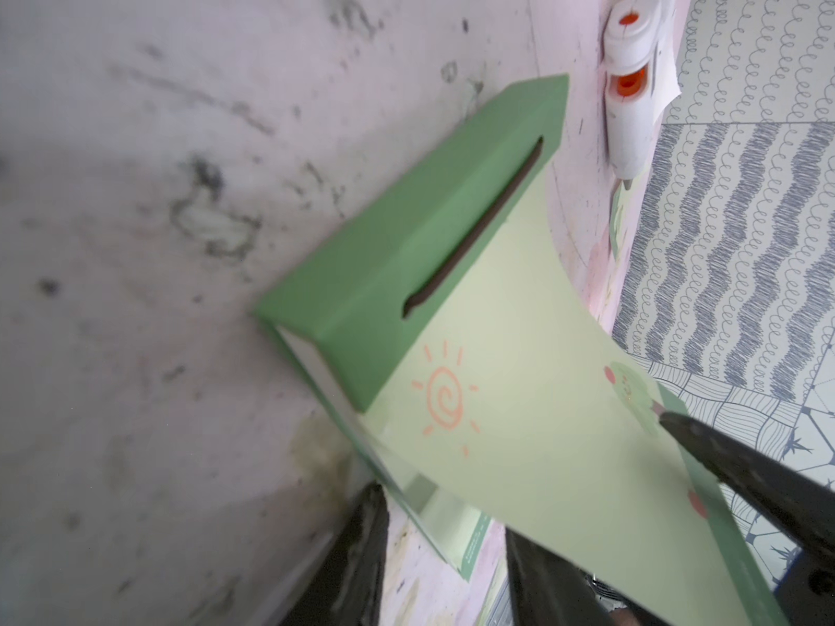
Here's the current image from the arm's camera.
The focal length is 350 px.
- tool-frame move to the white glue gun near (x=639, y=24): right 8.8 centimeters / up 12.3 centimeters / forward 13.4 centimeters
